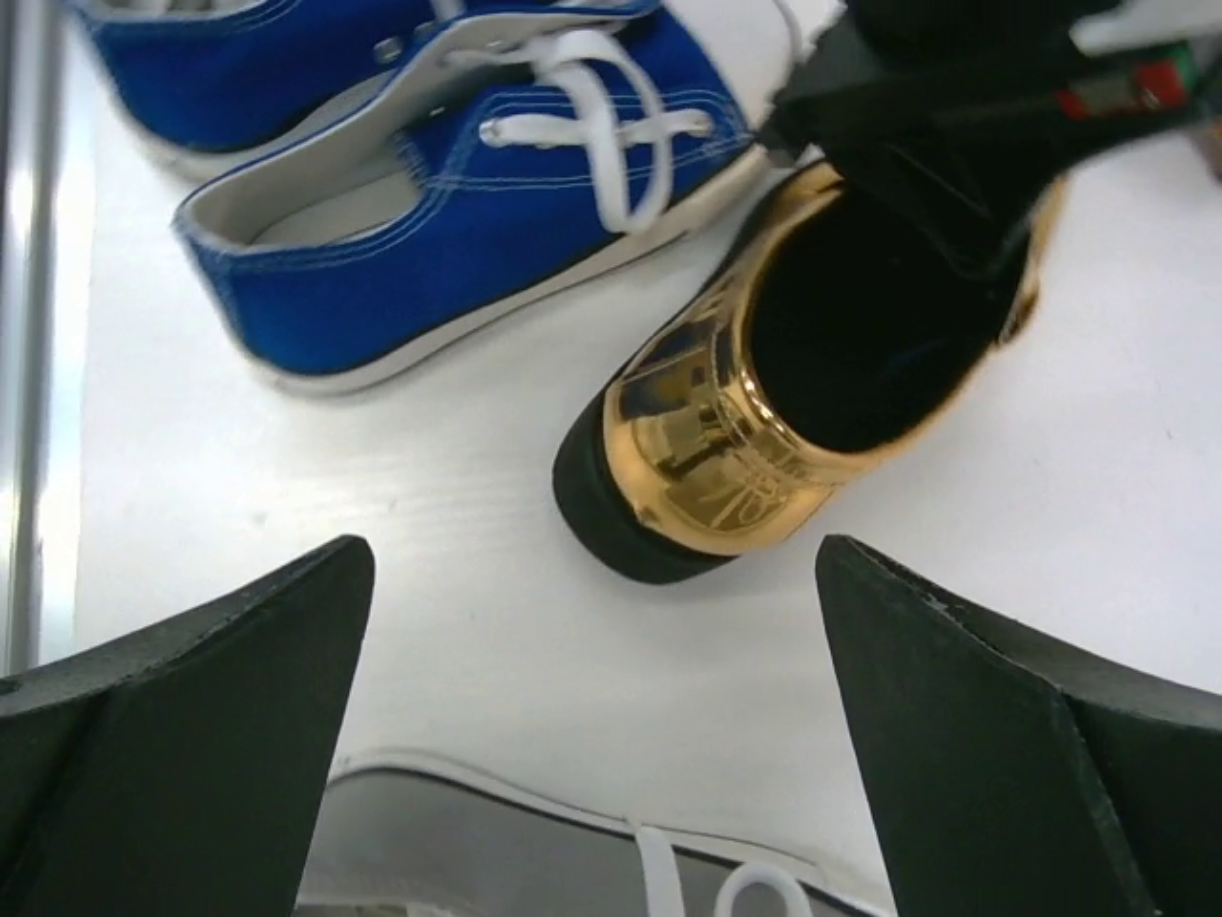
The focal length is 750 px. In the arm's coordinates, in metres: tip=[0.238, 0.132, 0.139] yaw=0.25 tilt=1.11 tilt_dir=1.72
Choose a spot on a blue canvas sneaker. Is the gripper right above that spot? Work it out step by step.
Blue canvas sneaker: at (218, 81)
Spot straight below the gripper: (523, 598)
Error right in the image ≈ -0.109 m
Error up in the image ≈ 0.157 m
Image right, in the arm's axes = (cos(yaw), sin(yaw)) = (cos(0.25), sin(0.25)) = (0.969, 0.247)
Image up, in the arm's axes = (-sin(yaw), cos(yaw)) = (-0.247, 0.969)
Move = error right · image right + error up · image up = -0.109 · (0.969, 0.247) + 0.157 · (-0.247, 0.969) = (-0.144, 0.125) m
New position = tip + move = (0.238, 0.132) + (-0.144, 0.125) = (0.094, 0.257) m
Distance to move = √((-0.144)² + 0.125²) = 0.191 m
Lined up (within 0.02 m)? 0.191 ≥ 0.02, so no
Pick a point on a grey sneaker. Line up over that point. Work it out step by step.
Grey sneaker: at (422, 835)
Spot straight below the gripper: (523, 598)
Error right in the image ≈ -0.031 m
Error up in the image ≈ -0.073 m
Image right, in the arm's axes = (cos(yaw), sin(yaw)) = (cos(0.25), sin(0.25)) = (0.969, 0.247)
Image up, in the arm's axes = (-sin(yaw), cos(yaw)) = (-0.247, 0.969)
Move = error right · image right + error up · image up = -0.031 · (0.969, 0.247) + (-0.073) · (-0.247, 0.969) = (-0.012, -0.078) m
New position = tip + move = (0.238, 0.132) + (-0.012, -0.078) = (0.226, 0.054) m
Distance to move = √((-0.012)² + (-0.078)²) = 0.079 m
Lined up before the move (within 0.02 m)? 0.079 ≥ 0.02, so no
